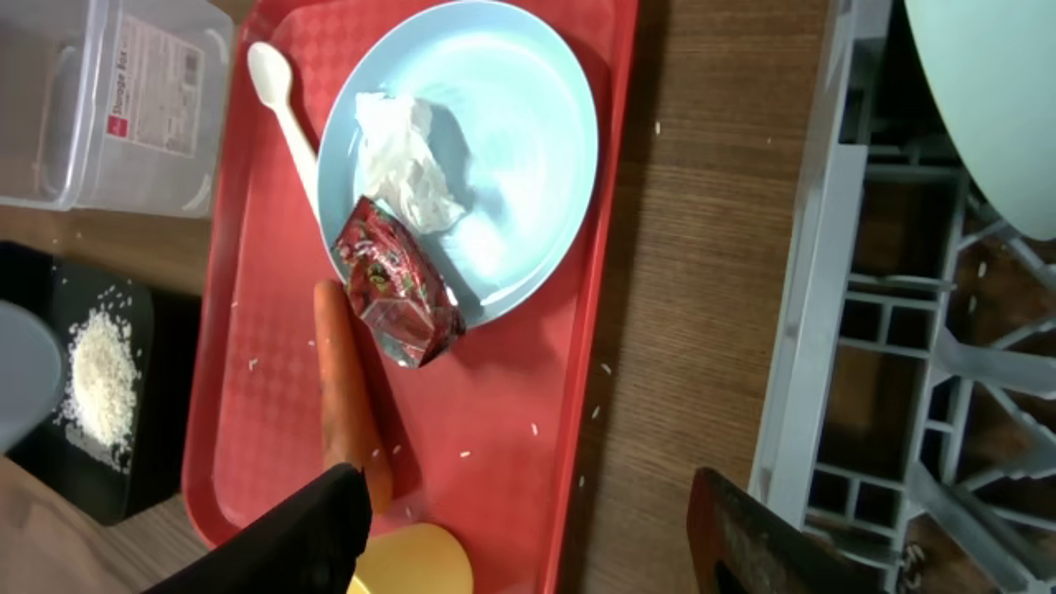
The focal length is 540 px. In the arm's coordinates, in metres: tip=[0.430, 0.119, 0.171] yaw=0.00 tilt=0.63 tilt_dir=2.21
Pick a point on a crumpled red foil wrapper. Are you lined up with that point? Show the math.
Crumpled red foil wrapper: pixel (393, 287)
Where the gripper would land if lowered vertically: (674, 391)
Offset right in the image ≈ -0.148 m
Offset up in the image ≈ 0.053 m
Image right, in the arm's axes = (cos(yaw), sin(yaw)) = (cos(0.00), sin(0.00)) = (1.000, 0.000)
Image up, in the arm's axes = (-sin(yaw), cos(yaw)) = (0.000, 1.000)
Move = offset right × image right + offset up × image up = -0.148 × (1.000, 0.000) + 0.053 × (0.000, 1.000) = (-0.148, 0.053) m
Goal = tip + move = (0.430, 0.119) + (-0.148, 0.053) = (0.282, 0.172) m
Distance to move = √((-0.148)² + 0.053²) = 0.157 m
Lined up (within 0.02 m)? 0.157 ≥ 0.02, so no
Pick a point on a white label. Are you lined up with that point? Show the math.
White label: pixel (167, 80)
Where the gripper would land if lowered vertically: (674, 391)
Offset right in the image ≈ -0.330 m
Offset up in the image ≈ 0.201 m
Image right, in the arm's axes = (cos(yaw), sin(yaw)) = (cos(0.00), sin(0.00)) = (1.000, 0.000)
Image up, in the arm's axes = (-sin(yaw), cos(yaw)) = (0.000, 1.000)
Move = offset right × image right + offset up × image up = -0.330 × (1.000, 0.000) + 0.201 × (0.000, 1.000) = (-0.330, 0.201) m
Goal = tip + move = (0.430, 0.119) + (-0.330, 0.201) = (0.100, 0.320) m
Distance to move = √((-0.330)² + 0.201²) = 0.386 m
Lined up (within 0.02 m)? 0.386 ≥ 0.02, so no
